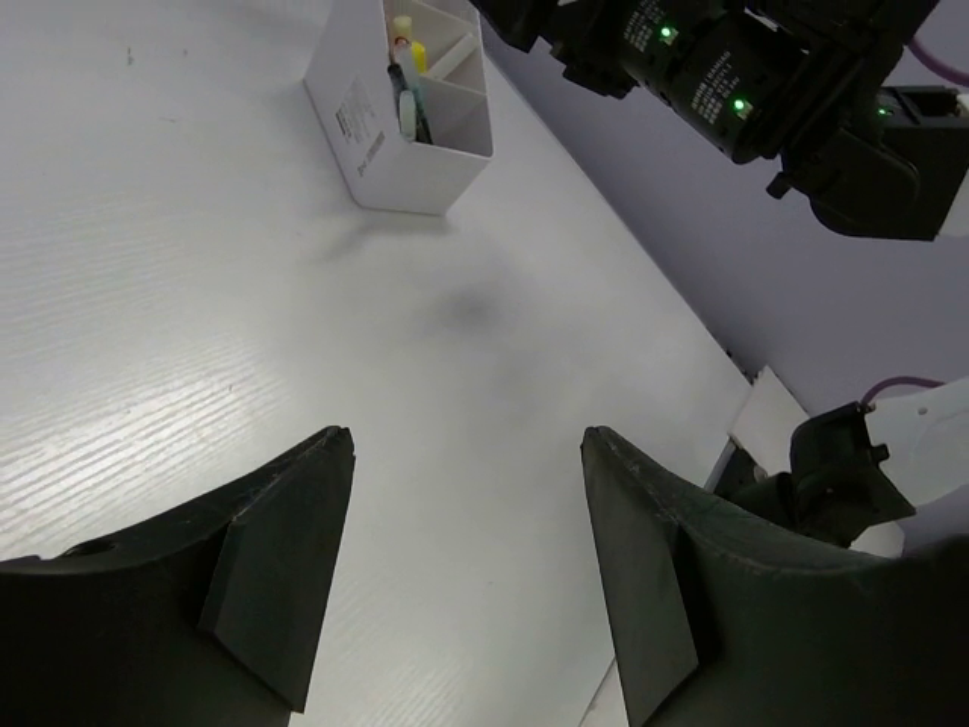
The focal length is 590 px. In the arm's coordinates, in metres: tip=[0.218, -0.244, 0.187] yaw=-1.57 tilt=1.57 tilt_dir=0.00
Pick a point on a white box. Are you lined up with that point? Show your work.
White box: pixel (391, 173)
Spot straight below the gripper: (252, 615)
Offset right in the image: about 0.011 m
Offset up in the image: about 0.295 m
Image right, in the arm's axes = (cos(yaw), sin(yaw)) = (cos(-1.57), sin(-1.57)) = (0.001, -1.000)
Image up, in the arm's axes = (-sin(yaw), cos(yaw)) = (1.000, 0.001)
Move = offset right * image right + offset up * image up = 0.011 * (0.001, -1.000) + 0.295 * (1.000, 0.001) = (0.295, -0.011) m
New position = tip + move = (0.218, -0.244) + (0.295, -0.011) = (0.513, -0.255) m
Distance to move = sqrt(0.295^2 + (-0.011)^2) = 0.295 m
Lined up (within 0.02 m)? 0.295 >= 0.02, so no
